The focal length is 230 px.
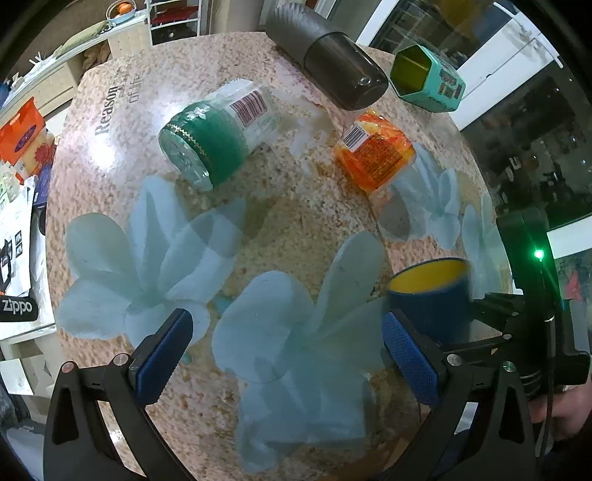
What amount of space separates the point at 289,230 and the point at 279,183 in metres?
0.04

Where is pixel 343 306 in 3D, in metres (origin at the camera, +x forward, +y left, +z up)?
(0.180, -0.043, -0.050)

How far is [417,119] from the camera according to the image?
0.28 metres

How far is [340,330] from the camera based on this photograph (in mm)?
176

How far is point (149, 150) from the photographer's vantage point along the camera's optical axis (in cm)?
16.3

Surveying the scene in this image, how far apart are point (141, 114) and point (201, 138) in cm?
13.3

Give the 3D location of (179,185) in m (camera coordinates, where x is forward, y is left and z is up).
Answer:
(0.165, 0.091, 0.049)

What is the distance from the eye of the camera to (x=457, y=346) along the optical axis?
112 mm

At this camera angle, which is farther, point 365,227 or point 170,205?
point 365,227

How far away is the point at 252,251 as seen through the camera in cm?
17.0

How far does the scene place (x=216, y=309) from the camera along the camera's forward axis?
15.5cm

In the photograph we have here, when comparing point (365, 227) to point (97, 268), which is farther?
point (365, 227)

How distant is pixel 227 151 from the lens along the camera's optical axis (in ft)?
0.43

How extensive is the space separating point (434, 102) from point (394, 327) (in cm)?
34.6

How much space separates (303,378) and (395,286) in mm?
110

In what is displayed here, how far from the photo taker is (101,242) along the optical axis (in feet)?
0.45

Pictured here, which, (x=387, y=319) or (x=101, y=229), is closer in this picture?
(x=387, y=319)

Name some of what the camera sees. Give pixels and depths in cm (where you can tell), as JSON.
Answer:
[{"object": "dark cylinder", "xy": [329, 63], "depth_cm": 18.4}, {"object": "teal hexagonal tin", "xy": [429, 81], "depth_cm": 20.9}, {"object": "orange jar", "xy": [373, 147], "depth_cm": 15.5}, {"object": "green-labelled jar", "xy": [218, 141], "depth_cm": 12.3}, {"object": "round glass table", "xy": [258, 229]}]
